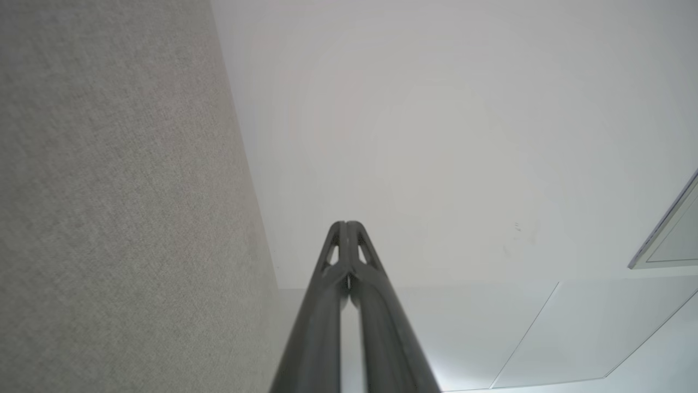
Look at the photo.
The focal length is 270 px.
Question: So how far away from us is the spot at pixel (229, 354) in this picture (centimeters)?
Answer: It's 31.0 centimeters away.

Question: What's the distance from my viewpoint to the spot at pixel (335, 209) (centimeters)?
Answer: 66.6 centimeters or so.

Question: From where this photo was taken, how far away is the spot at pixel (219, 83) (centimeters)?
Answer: Roughly 31.5 centimeters.

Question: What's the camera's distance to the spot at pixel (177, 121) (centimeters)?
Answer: The depth is 23.0 centimeters.

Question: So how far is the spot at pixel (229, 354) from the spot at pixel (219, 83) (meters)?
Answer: About 0.319 meters, straight-line.

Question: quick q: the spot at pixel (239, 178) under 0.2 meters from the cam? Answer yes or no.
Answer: no

